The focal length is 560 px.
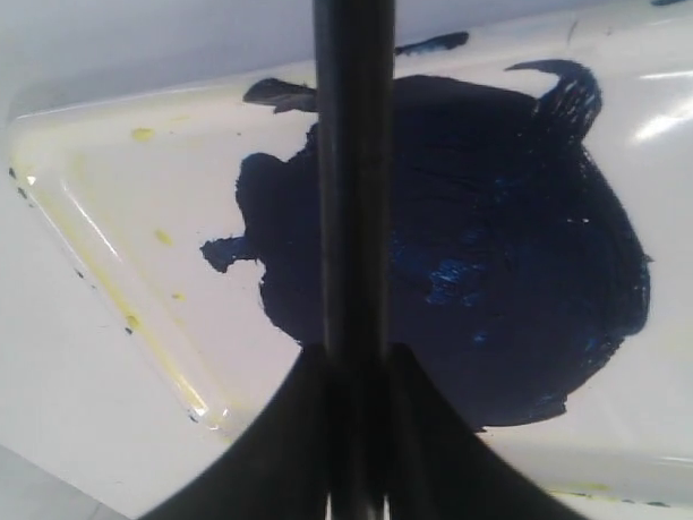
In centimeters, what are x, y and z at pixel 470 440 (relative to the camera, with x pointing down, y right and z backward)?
(2.6, 1.8, -8.1)

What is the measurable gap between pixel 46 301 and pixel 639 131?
0.259 meters

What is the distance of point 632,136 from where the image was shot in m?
0.132

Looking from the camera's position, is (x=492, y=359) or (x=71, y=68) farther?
(x=492, y=359)

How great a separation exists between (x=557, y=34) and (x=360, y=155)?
64 mm

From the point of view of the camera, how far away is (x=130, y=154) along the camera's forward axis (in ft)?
0.607

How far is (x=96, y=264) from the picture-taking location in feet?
0.732

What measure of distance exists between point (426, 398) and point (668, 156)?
0.291ft

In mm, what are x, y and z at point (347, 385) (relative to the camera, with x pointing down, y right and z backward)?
(21, 0, -96)

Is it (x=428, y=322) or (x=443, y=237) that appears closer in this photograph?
(x=443, y=237)

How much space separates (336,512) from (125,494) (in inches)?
15.61

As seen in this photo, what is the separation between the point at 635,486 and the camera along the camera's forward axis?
218 mm

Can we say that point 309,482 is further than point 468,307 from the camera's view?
No

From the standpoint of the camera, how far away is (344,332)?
3.64 inches

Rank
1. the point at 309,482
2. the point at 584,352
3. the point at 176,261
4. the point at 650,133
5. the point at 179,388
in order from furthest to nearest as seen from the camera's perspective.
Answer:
1. the point at 179,388
2. the point at 176,261
3. the point at 584,352
4. the point at 650,133
5. the point at 309,482

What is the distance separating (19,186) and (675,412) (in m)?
0.238

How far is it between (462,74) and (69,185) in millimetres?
145

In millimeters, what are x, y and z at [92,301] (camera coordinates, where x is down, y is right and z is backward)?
(19, -116, -259)

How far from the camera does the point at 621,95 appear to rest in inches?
4.97

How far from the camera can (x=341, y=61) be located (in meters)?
0.072

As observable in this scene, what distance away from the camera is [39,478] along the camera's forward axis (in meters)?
0.486

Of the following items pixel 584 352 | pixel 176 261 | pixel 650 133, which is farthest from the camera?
pixel 176 261

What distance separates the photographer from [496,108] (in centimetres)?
13.7
